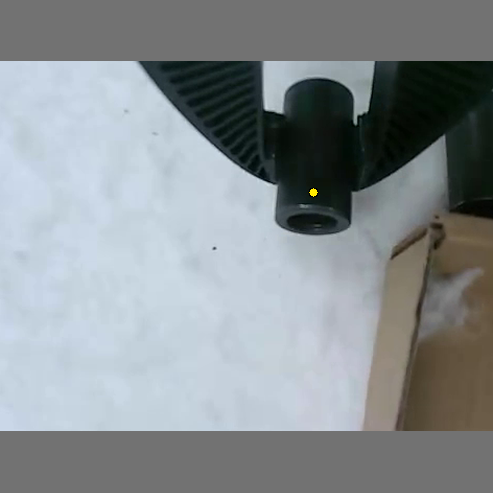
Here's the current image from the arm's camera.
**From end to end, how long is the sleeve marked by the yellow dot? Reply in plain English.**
I'd say 3.9 centimeters.

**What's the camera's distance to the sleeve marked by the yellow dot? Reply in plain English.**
That's 10.9 centimeters.

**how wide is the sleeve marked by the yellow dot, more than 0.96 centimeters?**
yes

